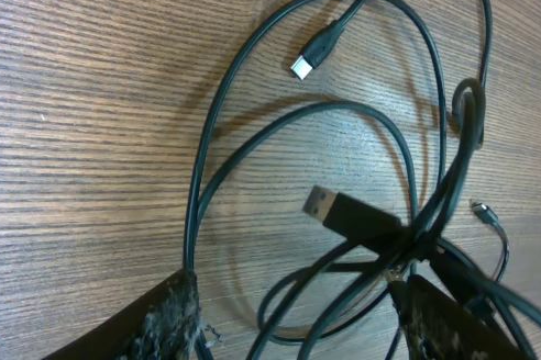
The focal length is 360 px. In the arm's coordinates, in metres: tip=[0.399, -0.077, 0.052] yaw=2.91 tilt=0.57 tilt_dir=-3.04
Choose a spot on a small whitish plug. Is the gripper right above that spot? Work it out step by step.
Small whitish plug: pixel (312, 57)
Going straight down, the gripper lands at: (221, 205)
Gap right in the picture ~ 0.039 m
Gap up in the picture ~ 0.061 m
Picture right, in the arm's axes = (cos(yaw), sin(yaw)) = (cos(2.91), sin(2.91)) = (-0.973, 0.230)
Picture up, in the arm's axes = (-sin(yaw), cos(yaw)) = (-0.230, -0.973)
Move = gap right * picture right + gap up * picture up = 0.039 * (-0.973, 0.230) + 0.061 * (-0.230, -0.973) = (-0.052, -0.050) m
Goal = tip + move = (0.399, -0.077) + (-0.052, -0.050) = (0.347, -0.127) m
Distance to move = sqrt((-0.052)**2 + (-0.050)**2) = 0.072 m
Lined up (within 0.02 m)? 0.072 >= 0.02, so no
